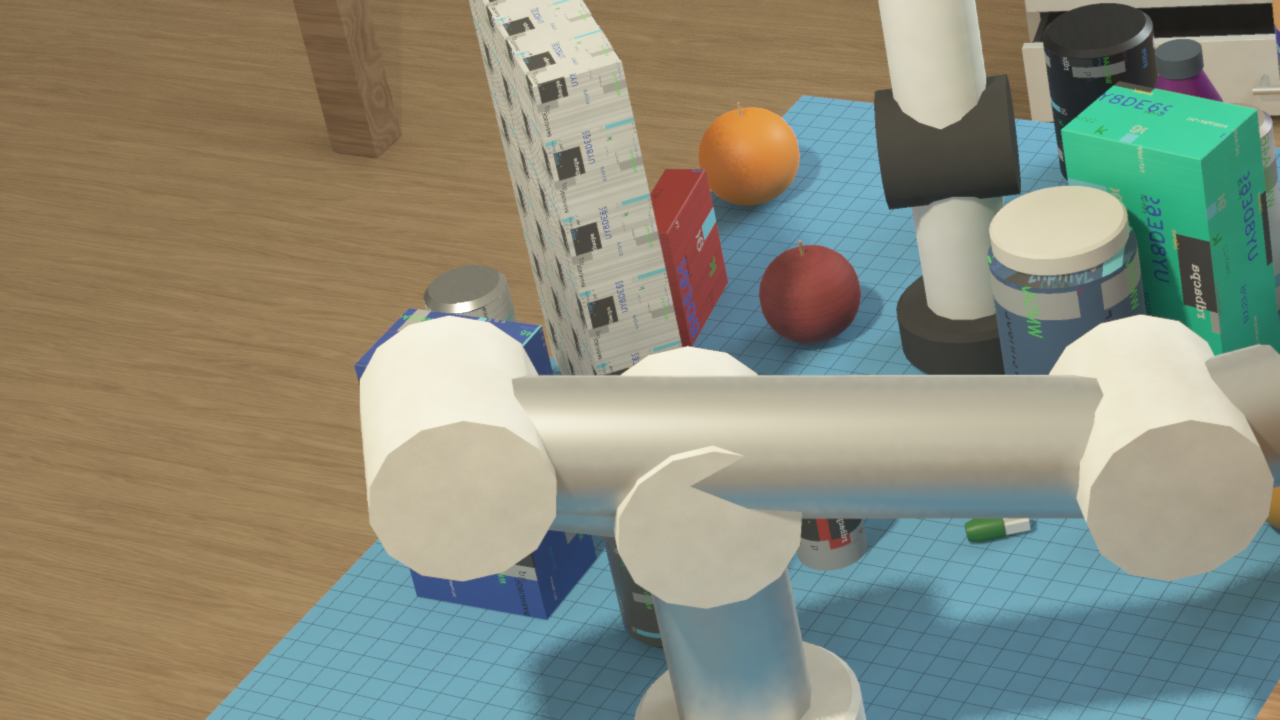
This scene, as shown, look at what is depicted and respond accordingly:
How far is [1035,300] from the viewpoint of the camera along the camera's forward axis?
6.623 ft

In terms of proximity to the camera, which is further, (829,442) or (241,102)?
(241,102)

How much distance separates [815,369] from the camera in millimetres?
2220

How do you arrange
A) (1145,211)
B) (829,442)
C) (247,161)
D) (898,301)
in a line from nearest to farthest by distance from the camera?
(829,442), (1145,211), (898,301), (247,161)

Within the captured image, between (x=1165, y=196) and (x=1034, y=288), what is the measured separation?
0.10 m

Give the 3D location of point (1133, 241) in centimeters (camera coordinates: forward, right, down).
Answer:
(203.4, 29.2, -7.0)

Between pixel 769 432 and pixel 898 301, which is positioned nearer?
pixel 769 432

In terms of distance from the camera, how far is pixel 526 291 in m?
4.00

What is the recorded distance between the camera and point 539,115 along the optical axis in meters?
1.99

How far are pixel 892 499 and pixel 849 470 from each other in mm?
29

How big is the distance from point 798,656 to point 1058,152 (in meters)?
0.62

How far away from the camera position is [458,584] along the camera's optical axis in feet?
6.77

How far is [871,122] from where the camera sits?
2484 millimetres

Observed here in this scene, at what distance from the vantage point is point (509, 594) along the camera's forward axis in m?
2.05

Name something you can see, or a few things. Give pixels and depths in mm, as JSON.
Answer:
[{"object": "box", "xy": [689, 247], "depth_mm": 2260}]

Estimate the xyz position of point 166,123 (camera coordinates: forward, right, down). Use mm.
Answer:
(4539, -625, -312)

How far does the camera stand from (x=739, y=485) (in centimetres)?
174.3

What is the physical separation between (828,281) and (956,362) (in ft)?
0.34
